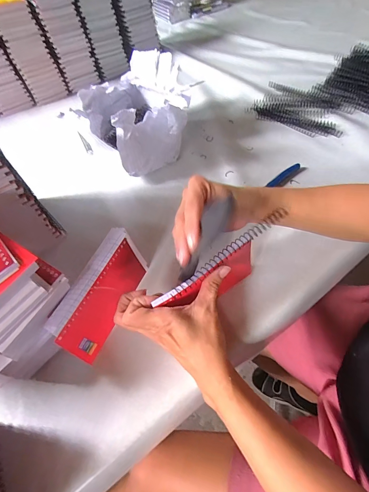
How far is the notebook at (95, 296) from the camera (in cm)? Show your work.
Opposite edges: (132, 240), (63, 349)
Actual span ≈ 15.5 cm
Span in pixels = √((132 - 63)² + (349 - 240)²) = 129 px
Focal length ≈ 280 px
Depth = focal length · actual span / span in pixels = 280 · 15.5 / 129 = 33.6 cm
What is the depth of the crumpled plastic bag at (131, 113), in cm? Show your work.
Opposite edges: (90, 86), (164, 167)
Actual span ≈ 20.8 cm
Span in pixels = √((164 - 90)² + (167 - 86)²) = 110 px
Depth = focal length · actual span / span in pixels = 280 · 20.8 / 110 = 52.9 cm
